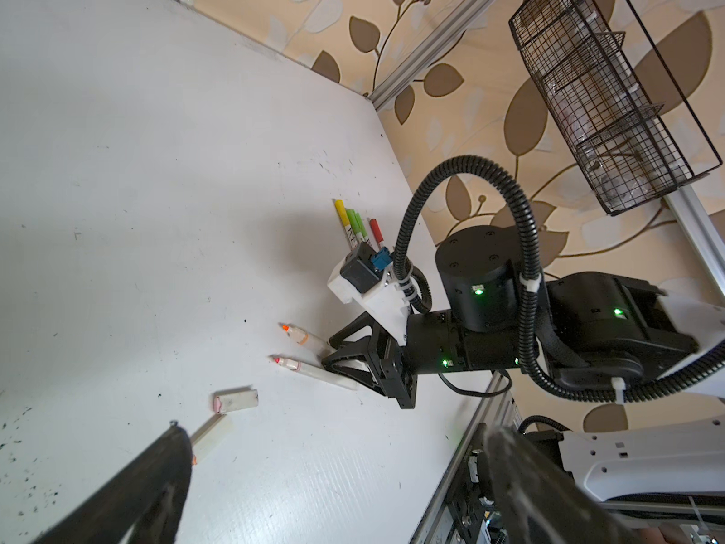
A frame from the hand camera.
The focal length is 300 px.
Input: How far is the pink-tipped pen seen at (312,372) from where the picture was taken?
Output: Around 0.333 metres
Input: Tell me the distance between the camera and pixel (84,144).
Output: Around 0.244 metres
Input: Would you say pixel (126,274) or the orange-tipped pen seen at (303,337) is farther from the camera?
Output: The orange-tipped pen seen at (303,337)
Input: What's the distance to pixel (577,188) from the camera position?
Output: Around 0.643 metres
Input: Please compare pixel (36,271) and pixel (576,113) and say which is nearer to the camera.
Output: Pixel (36,271)
Input: In three-dimensional space, how far apart are the orange-tipped pen seen at (303,337) and the pink-tipped pen seen at (312,372)?
Output: Around 0.039 metres
Input: Distance, pixel (36,271) to pixel (577,188)?
Output: Around 0.812 metres
Input: Camera distance of pixel (549,321)?
Output: Around 0.235 metres
